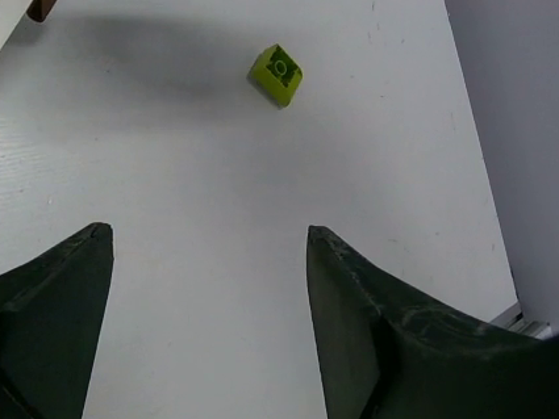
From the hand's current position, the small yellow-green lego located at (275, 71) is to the right.
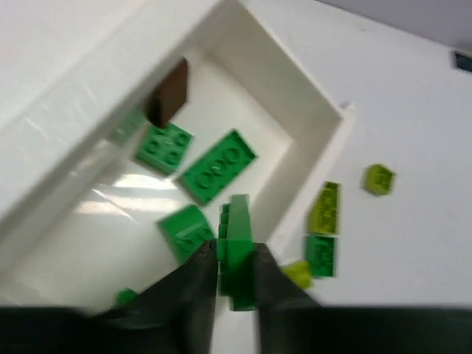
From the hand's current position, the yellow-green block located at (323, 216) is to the right.
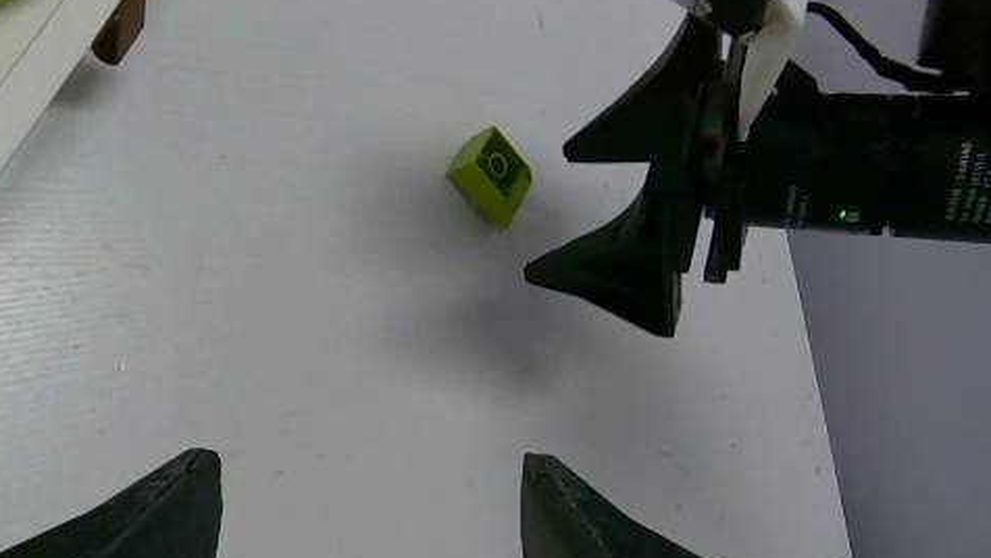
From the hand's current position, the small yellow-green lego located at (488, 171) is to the right.
